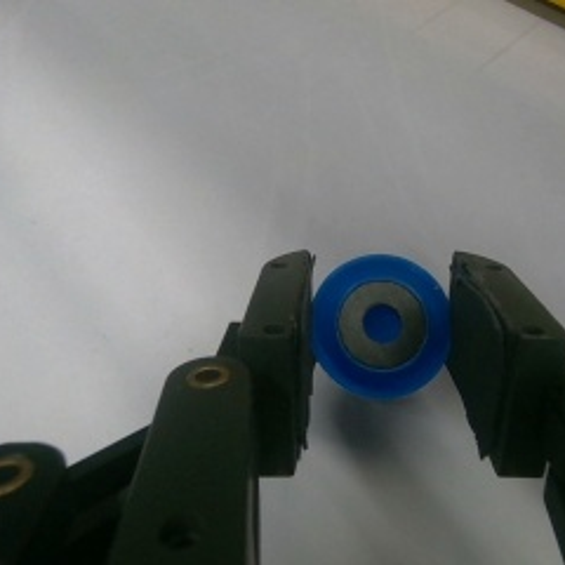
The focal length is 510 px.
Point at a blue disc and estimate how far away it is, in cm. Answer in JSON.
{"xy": [380, 302], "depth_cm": 9.0}
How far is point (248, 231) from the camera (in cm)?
14.6
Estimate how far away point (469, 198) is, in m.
0.15
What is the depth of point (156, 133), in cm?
16.5
